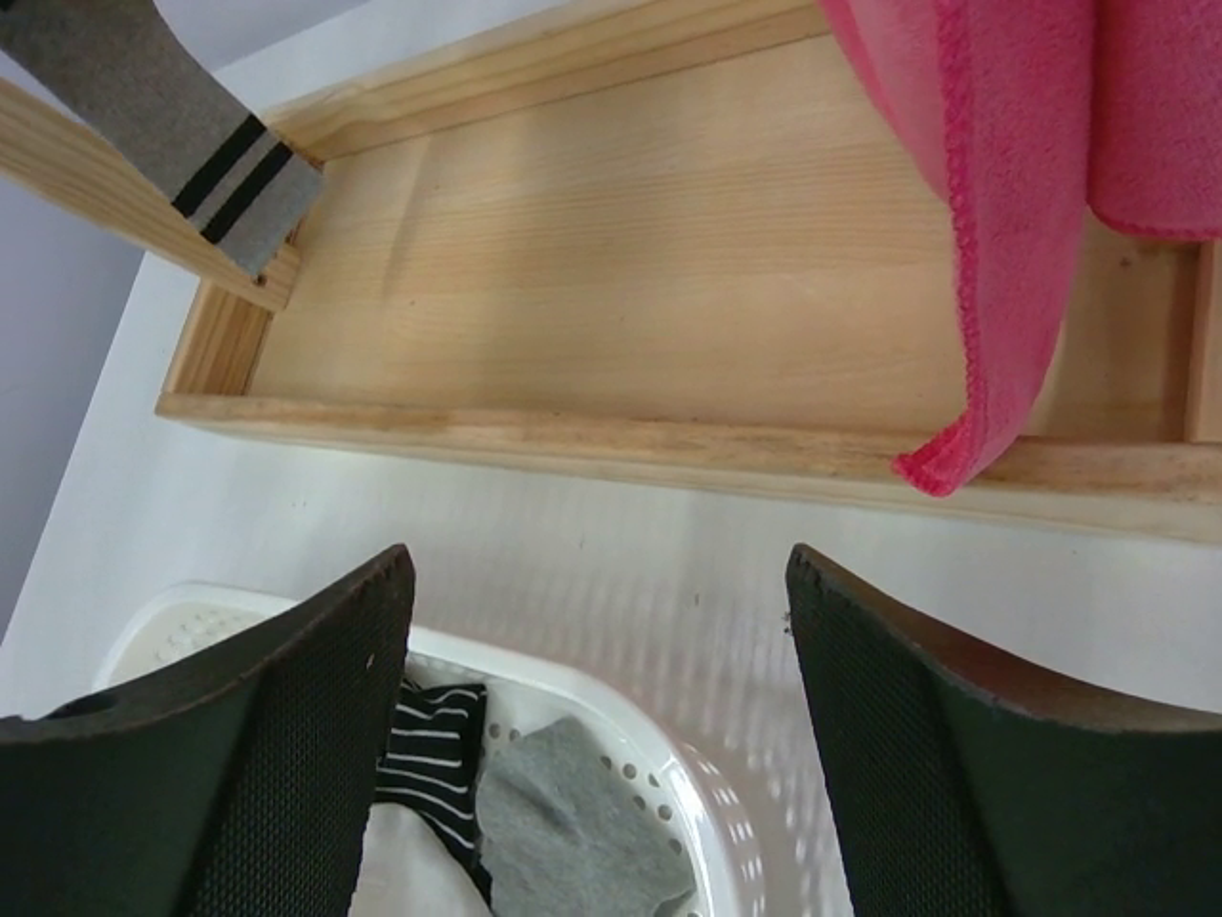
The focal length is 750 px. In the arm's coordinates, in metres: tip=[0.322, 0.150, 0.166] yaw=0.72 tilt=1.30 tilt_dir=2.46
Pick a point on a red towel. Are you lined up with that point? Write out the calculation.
Red towel: at (1037, 109)
Where the gripper would land, going straight down: (826, 651)
Offset right in the picture ~ 0.090 m
Offset up in the picture ~ 0.050 m
Picture right, in the arm's axes = (cos(yaw), sin(yaw)) = (cos(0.72), sin(0.72)) = (0.752, 0.659)
Picture up, in the arm's axes = (-sin(yaw), cos(yaw)) = (-0.659, 0.752)
Move = offset right * picture right + offset up * picture up = 0.090 * (0.752, 0.659) + 0.050 * (-0.659, 0.752) = (0.035, 0.097) m
Target = tip + move = (0.322, 0.150) + (0.035, 0.097) = (0.357, 0.247) m
Distance to move = sqrt(0.035**2 + 0.097**2) = 0.103 m
Lined up (within 0.02 m)? 0.103 >= 0.02, so no
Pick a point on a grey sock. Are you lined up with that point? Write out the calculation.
Grey sock: at (569, 849)
Where the gripper would land, going straight down: (826, 651)
Offset right in the picture ~ -0.103 m
Offset up in the picture ~ -0.067 m
Picture right, in the arm's axes = (cos(yaw), sin(yaw)) = (cos(0.72), sin(0.72)) = (0.752, 0.659)
Picture up, in the arm's axes = (-sin(yaw), cos(yaw)) = (-0.659, 0.752)
Move = offset right * picture right + offset up * picture up = -0.103 * (0.752, 0.659) + (-0.067) * (-0.659, 0.752) = (-0.033, -0.118) m
Target = tip + move = (0.322, 0.150) + (-0.033, -0.118) = (0.289, 0.032) m
Distance to move = sqrt((-0.033)**2 + (-0.118)**2) = 0.123 m
Lined up (within 0.02 m)? 0.123 >= 0.02, so no
